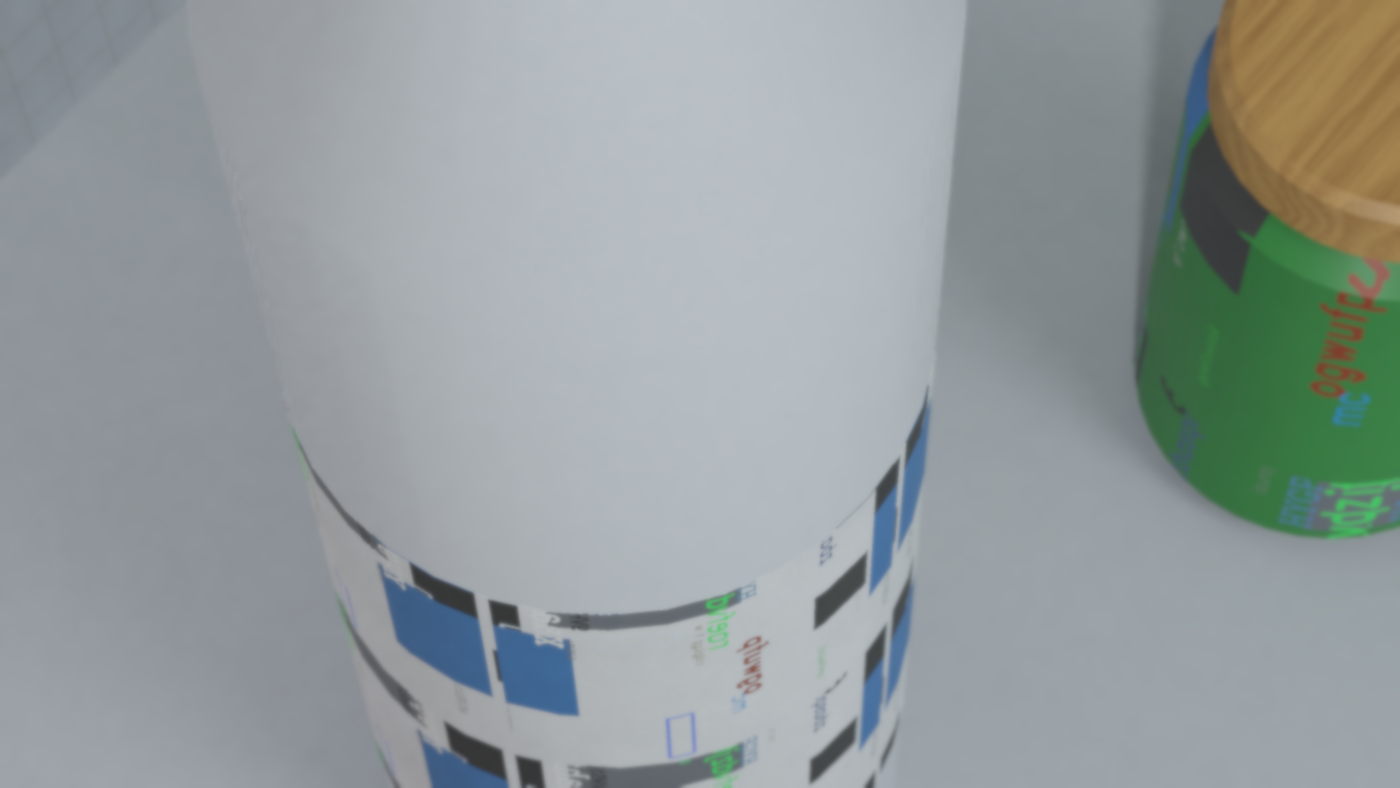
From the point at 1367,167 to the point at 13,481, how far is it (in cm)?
25.4

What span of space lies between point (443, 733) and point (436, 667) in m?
0.025

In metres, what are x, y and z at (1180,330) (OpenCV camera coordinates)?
(0.082, -0.011, 0.562)

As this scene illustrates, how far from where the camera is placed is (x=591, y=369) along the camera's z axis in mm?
364

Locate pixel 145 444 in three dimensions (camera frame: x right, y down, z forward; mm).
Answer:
(-102, 9, 608)

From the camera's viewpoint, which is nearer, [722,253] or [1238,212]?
[722,253]

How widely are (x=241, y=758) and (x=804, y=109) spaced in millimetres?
265

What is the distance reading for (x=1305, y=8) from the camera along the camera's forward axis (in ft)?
1.696

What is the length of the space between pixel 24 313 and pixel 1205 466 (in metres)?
0.221

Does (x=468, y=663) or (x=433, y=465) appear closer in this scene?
(x=433, y=465)

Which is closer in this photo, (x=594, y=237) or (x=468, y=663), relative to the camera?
(x=594, y=237)

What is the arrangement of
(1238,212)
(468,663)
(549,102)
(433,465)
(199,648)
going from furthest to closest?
(199,648)
(1238,212)
(468,663)
(433,465)
(549,102)

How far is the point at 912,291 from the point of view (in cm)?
39.3

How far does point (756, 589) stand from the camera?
1.392 feet

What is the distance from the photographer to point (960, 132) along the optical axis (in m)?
0.638

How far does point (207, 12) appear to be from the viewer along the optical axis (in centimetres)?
36.5

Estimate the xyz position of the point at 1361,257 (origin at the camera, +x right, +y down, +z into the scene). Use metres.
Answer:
(0.102, -0.021, 0.513)

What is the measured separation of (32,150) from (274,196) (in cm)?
29.3

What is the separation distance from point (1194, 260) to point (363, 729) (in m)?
0.166

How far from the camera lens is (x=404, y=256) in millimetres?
352

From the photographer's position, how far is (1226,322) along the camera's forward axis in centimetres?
54.3

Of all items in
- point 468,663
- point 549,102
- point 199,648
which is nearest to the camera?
point 549,102

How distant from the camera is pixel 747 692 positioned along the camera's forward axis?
452 millimetres
